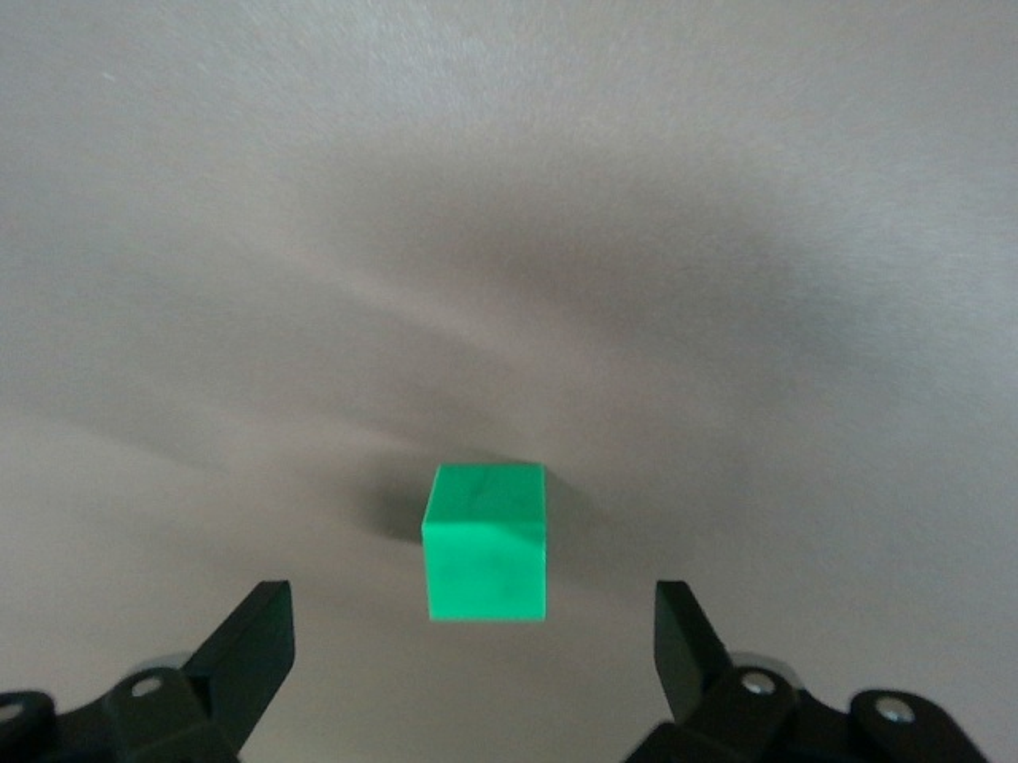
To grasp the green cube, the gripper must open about 3.2 cm.
